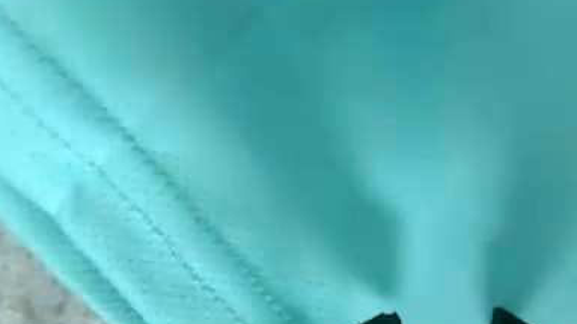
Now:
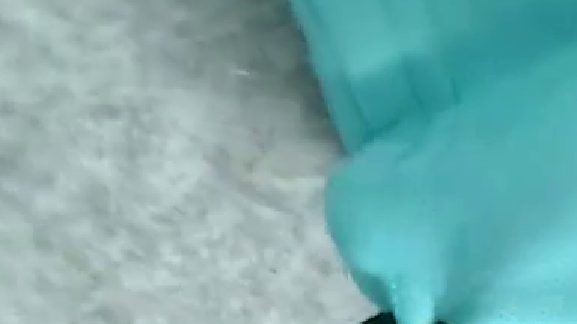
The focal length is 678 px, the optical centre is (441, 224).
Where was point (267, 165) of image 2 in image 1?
[82, 311]
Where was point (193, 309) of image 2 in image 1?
out of view
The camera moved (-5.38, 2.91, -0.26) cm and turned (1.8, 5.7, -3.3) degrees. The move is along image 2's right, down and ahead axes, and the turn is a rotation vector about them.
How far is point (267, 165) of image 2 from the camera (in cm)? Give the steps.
Match in image 1: (82, 311)
Lens distortion: small
Corrected for the turn = (82, 311) rotated by (-1.8, -5.7, 3.3) degrees = (-17, 315)
Disparity in x = -17 - 267 = -284 px
Pixels from centre = -17 - 441 = -458 px
Depth = (focal length * move right - pixels from centre * move ahead) / disparity = (678 * (-5.38) - (-458) * (-0.26)) / (-284) = (-3647.64 - 119.08) / (-284) = -3766.72 / (-284) = 13.3 cm
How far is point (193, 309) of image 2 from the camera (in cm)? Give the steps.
Match in image 1: out of view, so can't triangulate
Depth ~ 15.1 cm
